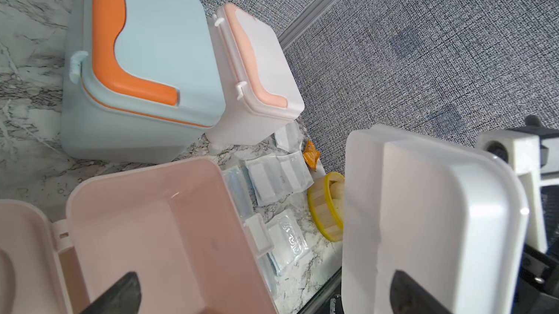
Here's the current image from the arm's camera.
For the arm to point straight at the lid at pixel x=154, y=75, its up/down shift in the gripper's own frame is 3.0 cm up.
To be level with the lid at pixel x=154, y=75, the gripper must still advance 19.5 cm.
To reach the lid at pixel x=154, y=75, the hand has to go left.
